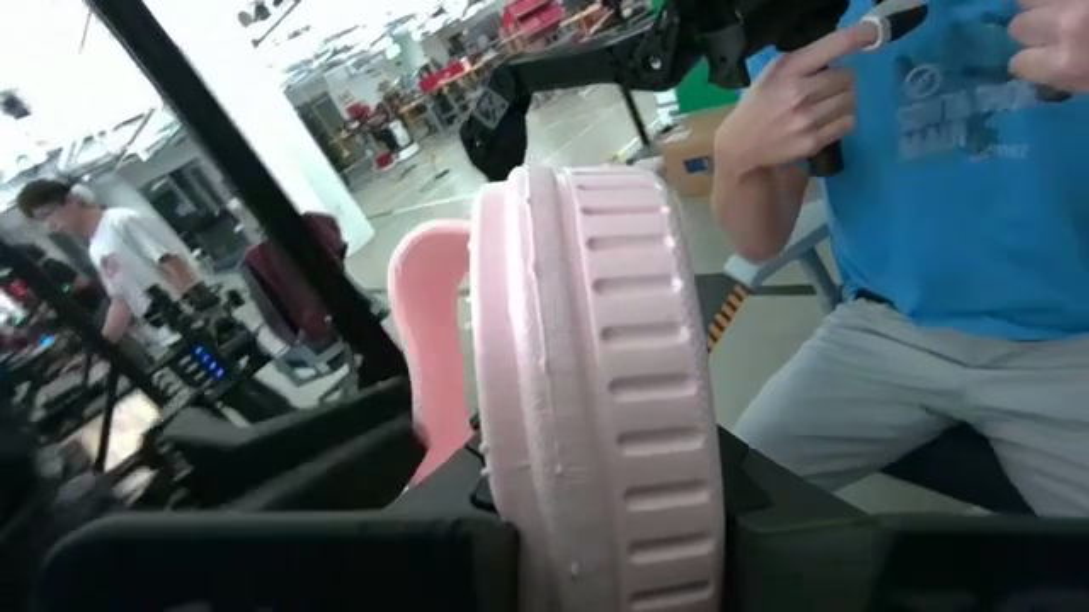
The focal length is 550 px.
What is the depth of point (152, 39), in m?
0.503
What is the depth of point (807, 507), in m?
0.059
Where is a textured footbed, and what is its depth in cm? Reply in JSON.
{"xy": [587, 334], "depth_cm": 6.6}
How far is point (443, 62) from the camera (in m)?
5.379
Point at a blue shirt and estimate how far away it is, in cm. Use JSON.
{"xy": [958, 194], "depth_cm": 51.5}
